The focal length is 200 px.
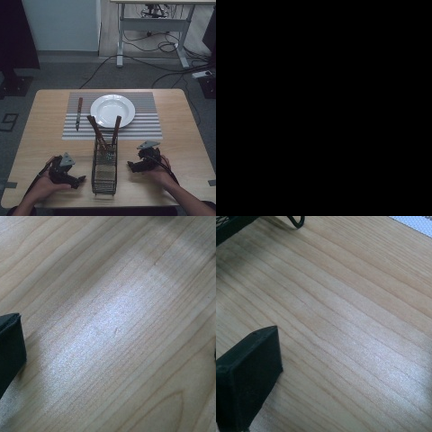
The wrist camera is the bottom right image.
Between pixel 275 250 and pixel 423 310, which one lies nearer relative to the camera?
pixel 423 310

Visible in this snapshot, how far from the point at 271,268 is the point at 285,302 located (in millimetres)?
28

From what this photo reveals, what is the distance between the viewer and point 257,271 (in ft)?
0.446

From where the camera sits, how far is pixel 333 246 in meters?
0.136

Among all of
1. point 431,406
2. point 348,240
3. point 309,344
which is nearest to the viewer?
point 431,406

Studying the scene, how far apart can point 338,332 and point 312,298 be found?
28 mm

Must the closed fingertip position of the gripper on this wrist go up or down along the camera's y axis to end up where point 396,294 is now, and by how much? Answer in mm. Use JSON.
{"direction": "up", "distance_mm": 24}

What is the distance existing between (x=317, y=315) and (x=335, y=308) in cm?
1.2

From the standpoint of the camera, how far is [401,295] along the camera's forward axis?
115 mm

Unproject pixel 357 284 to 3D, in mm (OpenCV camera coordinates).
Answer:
(22, -25, 122)

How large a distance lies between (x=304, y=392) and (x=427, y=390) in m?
0.062

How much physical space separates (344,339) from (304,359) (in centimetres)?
2.4

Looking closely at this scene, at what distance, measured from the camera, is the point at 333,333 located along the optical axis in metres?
0.112

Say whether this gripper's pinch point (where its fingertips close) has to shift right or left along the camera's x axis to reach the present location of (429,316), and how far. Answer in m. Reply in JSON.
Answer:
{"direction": "right", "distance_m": 0.038}

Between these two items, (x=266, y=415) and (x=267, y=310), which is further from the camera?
(x=267, y=310)

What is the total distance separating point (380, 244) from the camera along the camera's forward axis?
0.132 metres

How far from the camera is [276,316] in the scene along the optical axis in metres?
0.121

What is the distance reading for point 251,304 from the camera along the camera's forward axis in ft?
0.415

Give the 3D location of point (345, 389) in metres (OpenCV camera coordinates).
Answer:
(0.011, 0.033, 0.099)

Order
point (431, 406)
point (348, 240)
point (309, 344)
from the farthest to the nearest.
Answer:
point (348, 240), point (309, 344), point (431, 406)

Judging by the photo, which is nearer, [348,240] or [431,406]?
[431,406]

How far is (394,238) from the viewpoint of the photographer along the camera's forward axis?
132 millimetres

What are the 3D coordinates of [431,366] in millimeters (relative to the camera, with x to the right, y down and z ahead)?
(57, 23, 97)

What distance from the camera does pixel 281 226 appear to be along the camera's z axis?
0.492 feet

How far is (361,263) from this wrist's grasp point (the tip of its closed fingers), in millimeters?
50

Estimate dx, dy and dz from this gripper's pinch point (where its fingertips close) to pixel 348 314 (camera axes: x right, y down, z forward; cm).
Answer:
(-0.9, -1.2, 0.5)
